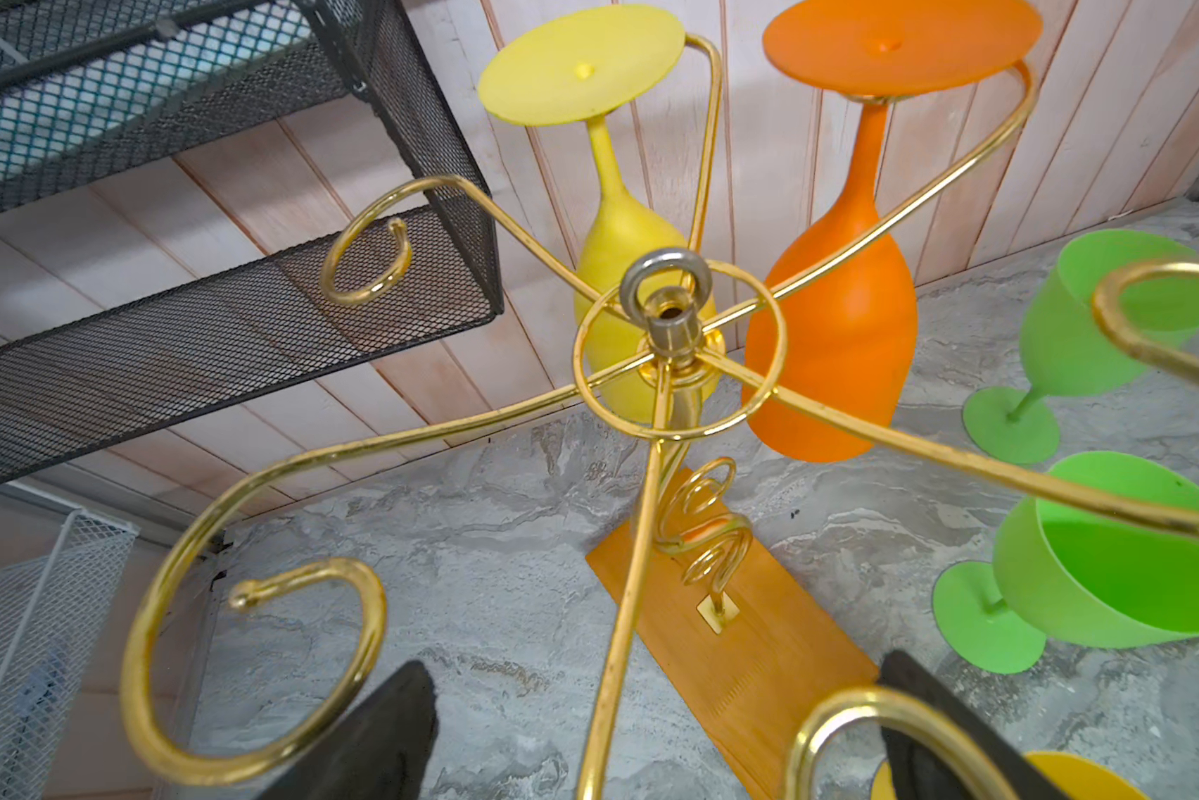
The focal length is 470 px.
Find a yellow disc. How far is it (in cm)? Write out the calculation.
Pixel: (585, 62)
Edge pixels: (480, 99), (684, 31)
Size in the image = √((684 − 480)² + (99 − 31)²) = 215 px
True size ≈ 7.2 cm
Distance from the camera = focal length × true size ÷ size in the image = 470 × 7.2 ÷ 215 = 15.7 cm
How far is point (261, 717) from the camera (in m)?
0.400
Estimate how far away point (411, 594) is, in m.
0.433
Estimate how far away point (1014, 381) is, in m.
0.438
